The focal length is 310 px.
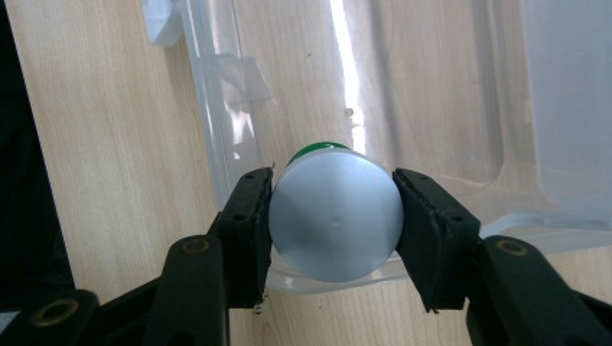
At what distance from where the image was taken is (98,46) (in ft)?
0.709

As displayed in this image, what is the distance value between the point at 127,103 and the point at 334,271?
0.202m

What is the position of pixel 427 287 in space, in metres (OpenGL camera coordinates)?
(0.030, -0.028, -0.076)

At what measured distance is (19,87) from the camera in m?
0.268

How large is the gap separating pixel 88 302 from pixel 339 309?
0.206 metres

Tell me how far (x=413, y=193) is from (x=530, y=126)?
7.84 inches

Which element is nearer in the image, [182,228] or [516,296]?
[516,296]

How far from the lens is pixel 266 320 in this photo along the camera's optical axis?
234 mm

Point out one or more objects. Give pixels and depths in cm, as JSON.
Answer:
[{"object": "small can", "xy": [335, 219], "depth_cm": 8.7}]

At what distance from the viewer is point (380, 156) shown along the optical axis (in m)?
0.226

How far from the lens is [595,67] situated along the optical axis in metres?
0.224

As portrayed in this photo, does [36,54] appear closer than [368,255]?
No

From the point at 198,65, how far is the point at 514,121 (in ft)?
0.753

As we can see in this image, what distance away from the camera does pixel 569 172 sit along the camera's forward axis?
0.756 ft

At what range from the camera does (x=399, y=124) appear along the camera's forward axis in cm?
22.4

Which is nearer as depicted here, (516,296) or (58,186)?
(516,296)

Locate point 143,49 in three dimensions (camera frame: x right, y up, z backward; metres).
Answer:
(-0.113, 0.086, -0.217)

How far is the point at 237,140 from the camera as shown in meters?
0.223
